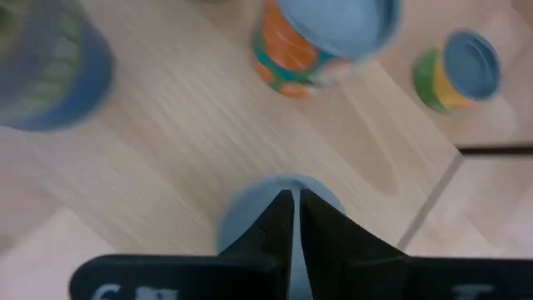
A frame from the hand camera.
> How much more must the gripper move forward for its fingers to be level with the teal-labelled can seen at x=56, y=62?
8 millimetres
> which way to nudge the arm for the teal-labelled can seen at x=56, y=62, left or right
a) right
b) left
b
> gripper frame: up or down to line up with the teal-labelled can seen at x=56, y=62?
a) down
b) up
b
